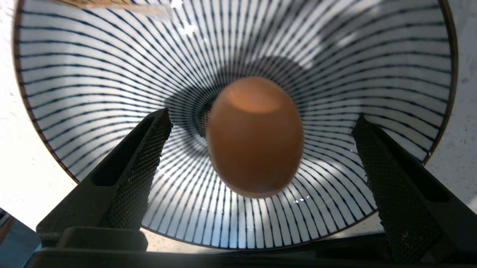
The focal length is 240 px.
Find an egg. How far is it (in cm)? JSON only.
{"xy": [254, 125], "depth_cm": 9.1}
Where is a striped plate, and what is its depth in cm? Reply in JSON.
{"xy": [356, 55], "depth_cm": 10.3}
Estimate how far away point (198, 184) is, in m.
0.16
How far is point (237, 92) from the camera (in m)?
0.09
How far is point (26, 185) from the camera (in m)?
0.19
